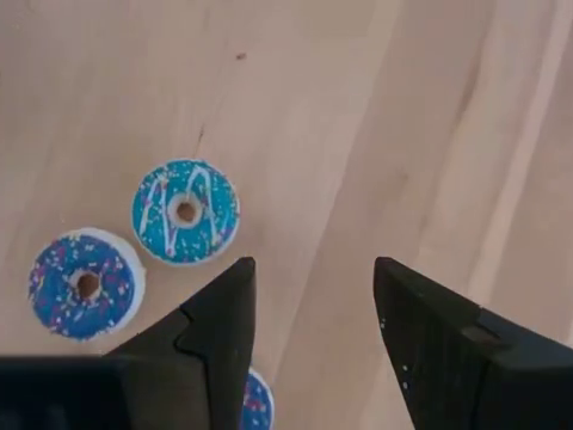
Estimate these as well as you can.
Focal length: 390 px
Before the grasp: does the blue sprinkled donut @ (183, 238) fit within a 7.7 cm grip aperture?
Yes
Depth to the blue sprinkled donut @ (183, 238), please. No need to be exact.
About 17 cm from the camera.
